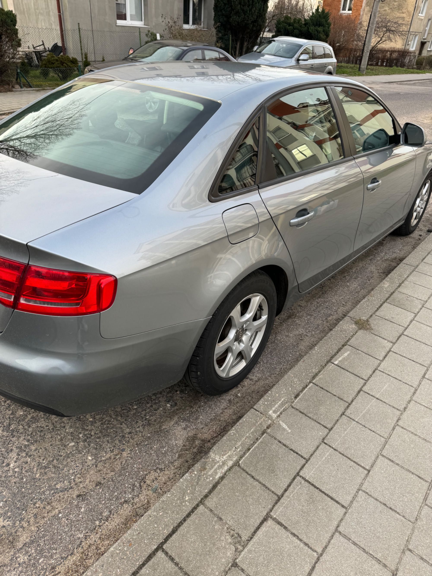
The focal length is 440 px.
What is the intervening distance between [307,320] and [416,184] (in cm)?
196

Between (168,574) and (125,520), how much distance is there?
32cm

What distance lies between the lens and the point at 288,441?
2.30m

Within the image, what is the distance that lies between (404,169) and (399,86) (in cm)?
2014

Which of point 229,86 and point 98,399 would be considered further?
point 229,86

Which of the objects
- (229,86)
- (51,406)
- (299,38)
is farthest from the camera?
(299,38)

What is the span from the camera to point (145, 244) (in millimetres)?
1759

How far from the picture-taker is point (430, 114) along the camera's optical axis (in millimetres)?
12641

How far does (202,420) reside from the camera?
8.12ft

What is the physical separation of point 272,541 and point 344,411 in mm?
919

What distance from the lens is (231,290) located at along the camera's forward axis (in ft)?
7.28

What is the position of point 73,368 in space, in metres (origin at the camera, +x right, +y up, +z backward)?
(-0.56, -0.32, -1.75)

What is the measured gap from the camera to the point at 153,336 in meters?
1.89

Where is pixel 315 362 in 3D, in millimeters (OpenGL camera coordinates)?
(645, -485, -2877)

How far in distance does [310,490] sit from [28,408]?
4.38 feet

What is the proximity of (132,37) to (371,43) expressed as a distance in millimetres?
21155

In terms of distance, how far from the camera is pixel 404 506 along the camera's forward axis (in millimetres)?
2023

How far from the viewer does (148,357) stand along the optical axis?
6.34 ft

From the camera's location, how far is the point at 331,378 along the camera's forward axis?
2.77 meters

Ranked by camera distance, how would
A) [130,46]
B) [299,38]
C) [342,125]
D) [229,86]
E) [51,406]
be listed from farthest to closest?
[299,38] → [130,46] → [342,125] → [229,86] → [51,406]

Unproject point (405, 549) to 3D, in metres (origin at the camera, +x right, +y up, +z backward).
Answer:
(0.79, -1.09, -1.85)

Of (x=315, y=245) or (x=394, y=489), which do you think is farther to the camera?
(x=315, y=245)

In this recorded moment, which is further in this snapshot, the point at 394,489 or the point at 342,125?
the point at 342,125
